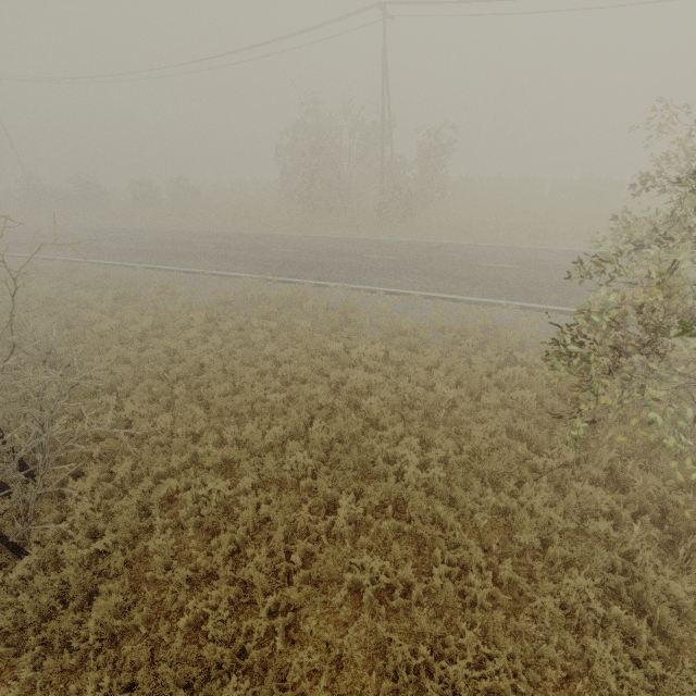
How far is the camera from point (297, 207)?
88.8ft

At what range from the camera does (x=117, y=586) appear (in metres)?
5.79

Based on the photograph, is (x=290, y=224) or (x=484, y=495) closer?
(x=484, y=495)

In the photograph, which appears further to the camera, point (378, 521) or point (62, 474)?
point (62, 474)

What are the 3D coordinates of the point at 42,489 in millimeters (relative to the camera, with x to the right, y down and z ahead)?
(-5061, 2354, 5773)

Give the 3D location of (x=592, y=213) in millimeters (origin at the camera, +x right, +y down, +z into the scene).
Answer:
(16662, -9166, 23750)

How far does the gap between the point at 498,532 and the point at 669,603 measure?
7.83 feet

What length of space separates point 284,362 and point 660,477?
31.1 ft

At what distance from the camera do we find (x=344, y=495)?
6.93 meters

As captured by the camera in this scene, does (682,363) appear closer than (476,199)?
Yes

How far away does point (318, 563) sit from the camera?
5.97 meters

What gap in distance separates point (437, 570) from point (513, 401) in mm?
4924

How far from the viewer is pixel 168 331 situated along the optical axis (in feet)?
42.5

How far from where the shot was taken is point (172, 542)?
627cm

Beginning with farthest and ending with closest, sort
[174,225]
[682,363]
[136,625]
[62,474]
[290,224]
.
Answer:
[174,225] → [290,224] → [682,363] → [62,474] → [136,625]

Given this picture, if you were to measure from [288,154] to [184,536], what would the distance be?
30716 millimetres

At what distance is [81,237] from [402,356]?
27.7 metres

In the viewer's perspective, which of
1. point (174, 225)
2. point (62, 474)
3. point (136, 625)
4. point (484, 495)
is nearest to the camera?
point (136, 625)

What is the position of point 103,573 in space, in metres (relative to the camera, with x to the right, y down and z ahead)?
(-4.44, 4.10, 6.33)

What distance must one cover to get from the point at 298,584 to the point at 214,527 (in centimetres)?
202

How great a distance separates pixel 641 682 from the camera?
449 cm

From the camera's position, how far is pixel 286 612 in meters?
5.65

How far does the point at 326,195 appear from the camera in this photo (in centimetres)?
2683
